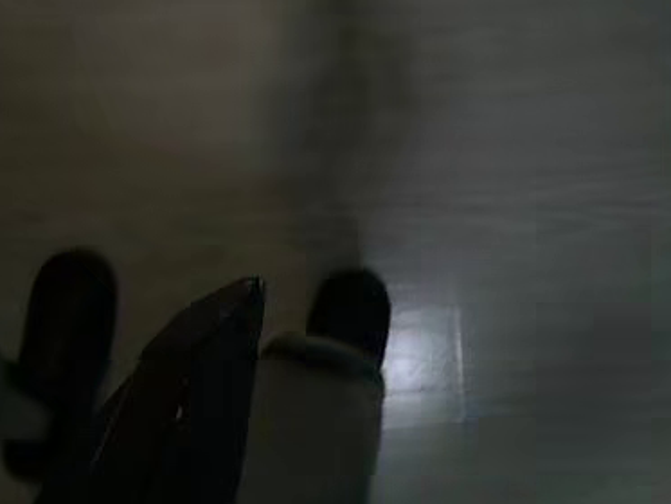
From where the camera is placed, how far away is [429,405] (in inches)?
25.39

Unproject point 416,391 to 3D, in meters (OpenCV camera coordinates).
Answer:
(0.073, 0.123, 0.645)

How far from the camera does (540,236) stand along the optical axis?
0.624 m

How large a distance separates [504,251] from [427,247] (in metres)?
0.068

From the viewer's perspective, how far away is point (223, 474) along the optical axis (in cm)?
9.4

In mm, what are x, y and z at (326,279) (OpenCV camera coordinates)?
(-6, 24, 641)

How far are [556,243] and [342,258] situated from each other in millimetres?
189

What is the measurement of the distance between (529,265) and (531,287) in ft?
0.063

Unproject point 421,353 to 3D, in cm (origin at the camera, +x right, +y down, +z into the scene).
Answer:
(7.7, 8.9, 64.2)

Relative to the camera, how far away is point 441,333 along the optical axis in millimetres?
639

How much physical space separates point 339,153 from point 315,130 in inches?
1.14

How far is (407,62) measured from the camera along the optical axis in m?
0.629

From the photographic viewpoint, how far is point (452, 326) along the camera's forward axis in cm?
63.7

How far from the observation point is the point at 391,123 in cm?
63.2

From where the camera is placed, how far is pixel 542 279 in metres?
0.626

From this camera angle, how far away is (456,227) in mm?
631
